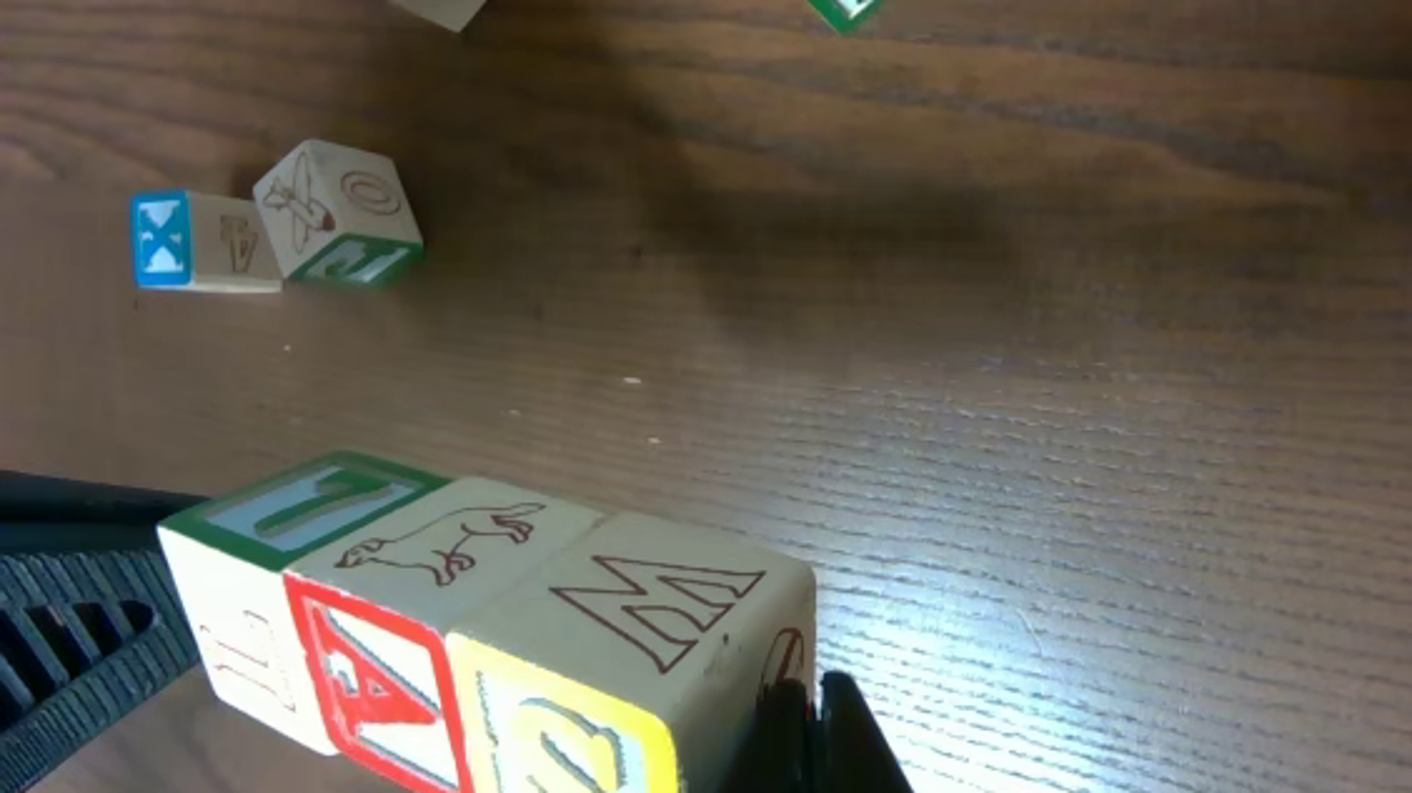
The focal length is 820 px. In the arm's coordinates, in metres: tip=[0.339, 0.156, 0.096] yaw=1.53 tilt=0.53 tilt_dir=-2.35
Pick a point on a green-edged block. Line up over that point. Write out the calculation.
Green-edged block: pixel (364, 261)
Where the gripper would land: (975, 564)
Error right in the picture ≈ -0.182 m
Error up in the picture ≈ 0.079 m
Picture right, in the arm's axes = (cos(yaw), sin(yaw)) = (cos(1.53), sin(1.53)) = (0.041, 0.999)
Picture up, in the arm's axes = (-sin(yaw), cos(yaw)) = (-0.999, 0.041)
Move = error right × picture right + error up × picture up = -0.182 × (0.041, 0.999) + 0.079 × (-0.999, 0.041) = (-0.086, -0.179) m
New position = tip + move = (0.339, 0.156) + (-0.086, -0.179) = (0.253, -0.023) m
Distance to move = √((-0.086)² + (-0.179)²) = 0.199 m
Lined up to begin with (within 0.02 m)? 0.199 ≥ 0.02, so no
